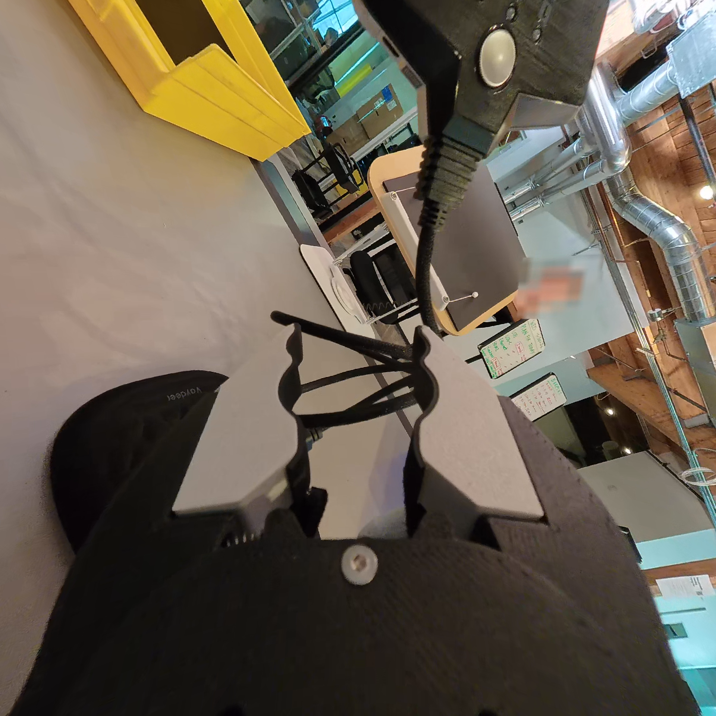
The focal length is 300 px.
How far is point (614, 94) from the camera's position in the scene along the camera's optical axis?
2.420m

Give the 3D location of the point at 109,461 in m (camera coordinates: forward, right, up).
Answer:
(0.139, -0.115, -0.048)

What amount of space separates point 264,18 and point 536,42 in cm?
523.6

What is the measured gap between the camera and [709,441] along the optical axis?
163.82 inches

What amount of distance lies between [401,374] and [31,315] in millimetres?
662

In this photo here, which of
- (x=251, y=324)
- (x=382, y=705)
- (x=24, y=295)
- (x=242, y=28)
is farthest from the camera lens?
(x=242, y=28)

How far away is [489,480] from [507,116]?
13.3 cm

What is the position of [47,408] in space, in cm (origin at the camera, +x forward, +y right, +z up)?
(14.3, -14.8, -2.4)

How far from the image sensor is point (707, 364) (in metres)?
2.726

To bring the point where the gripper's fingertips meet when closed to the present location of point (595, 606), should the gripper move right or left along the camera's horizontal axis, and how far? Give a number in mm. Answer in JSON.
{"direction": "right", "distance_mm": 38}

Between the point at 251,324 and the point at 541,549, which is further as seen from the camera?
the point at 251,324

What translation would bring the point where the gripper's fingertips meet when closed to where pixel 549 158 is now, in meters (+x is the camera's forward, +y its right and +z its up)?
(3.564, 2.364, 2.456)

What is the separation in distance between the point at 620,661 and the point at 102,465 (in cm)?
18.0

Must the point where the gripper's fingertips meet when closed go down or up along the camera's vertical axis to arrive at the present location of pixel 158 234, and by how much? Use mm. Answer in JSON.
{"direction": "up", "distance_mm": 89}

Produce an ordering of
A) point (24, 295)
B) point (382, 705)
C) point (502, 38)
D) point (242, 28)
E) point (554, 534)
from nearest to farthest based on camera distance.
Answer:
point (382, 705)
point (554, 534)
point (502, 38)
point (24, 295)
point (242, 28)

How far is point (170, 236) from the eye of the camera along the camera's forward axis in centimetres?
26.5

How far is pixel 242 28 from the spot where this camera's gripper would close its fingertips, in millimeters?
631

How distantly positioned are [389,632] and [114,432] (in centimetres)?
16.2

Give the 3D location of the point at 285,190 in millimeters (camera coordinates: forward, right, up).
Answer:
(600, -145, 335)

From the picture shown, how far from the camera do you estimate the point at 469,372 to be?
0.101 metres

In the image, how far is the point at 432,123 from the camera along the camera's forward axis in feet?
0.370

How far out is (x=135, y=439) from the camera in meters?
0.152

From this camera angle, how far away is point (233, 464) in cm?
7.0

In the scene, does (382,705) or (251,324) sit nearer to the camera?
(382,705)

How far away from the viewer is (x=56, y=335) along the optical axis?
0.159 meters

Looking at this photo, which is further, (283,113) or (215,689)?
(283,113)
